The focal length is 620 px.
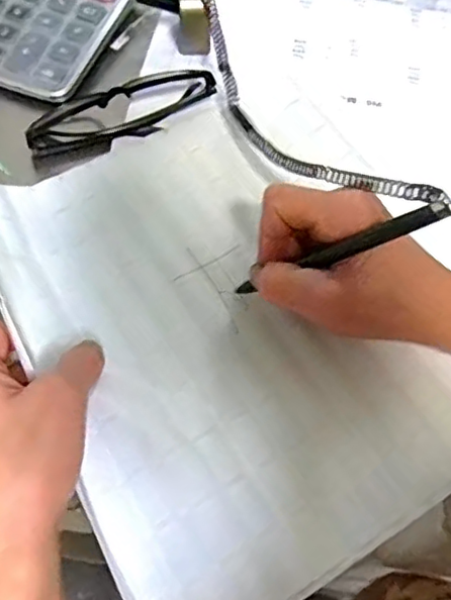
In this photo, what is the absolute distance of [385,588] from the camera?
71.6 centimetres

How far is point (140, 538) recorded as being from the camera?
30.0 cm

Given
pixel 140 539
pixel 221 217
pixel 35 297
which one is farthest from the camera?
pixel 221 217

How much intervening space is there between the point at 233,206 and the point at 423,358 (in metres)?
0.148

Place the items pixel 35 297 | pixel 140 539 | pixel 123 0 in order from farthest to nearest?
pixel 123 0 → pixel 35 297 → pixel 140 539

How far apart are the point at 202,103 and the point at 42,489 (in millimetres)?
291

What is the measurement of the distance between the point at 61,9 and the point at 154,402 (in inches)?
12.02

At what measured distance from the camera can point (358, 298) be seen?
0.311 m

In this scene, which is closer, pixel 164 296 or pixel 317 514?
pixel 317 514

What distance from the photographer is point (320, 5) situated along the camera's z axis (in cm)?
49.7

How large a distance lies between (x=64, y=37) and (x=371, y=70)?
22.9cm

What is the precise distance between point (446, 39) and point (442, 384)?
0.958ft

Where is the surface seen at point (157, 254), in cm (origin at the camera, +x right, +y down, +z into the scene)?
(-4.2, -2.8, 37.9)

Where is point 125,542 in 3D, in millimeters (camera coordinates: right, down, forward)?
(-48, 116, 298)

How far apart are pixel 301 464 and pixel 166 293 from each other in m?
0.122

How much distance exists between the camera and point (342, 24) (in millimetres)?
491

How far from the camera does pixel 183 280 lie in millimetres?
372

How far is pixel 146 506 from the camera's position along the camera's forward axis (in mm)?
304

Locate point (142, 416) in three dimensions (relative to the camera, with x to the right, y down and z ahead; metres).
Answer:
(-0.043, 0.060, 0.322)

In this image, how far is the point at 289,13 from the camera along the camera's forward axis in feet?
1.610

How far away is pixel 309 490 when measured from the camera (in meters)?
0.316

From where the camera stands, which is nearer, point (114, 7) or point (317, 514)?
point (317, 514)

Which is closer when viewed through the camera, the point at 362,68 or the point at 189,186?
the point at 189,186
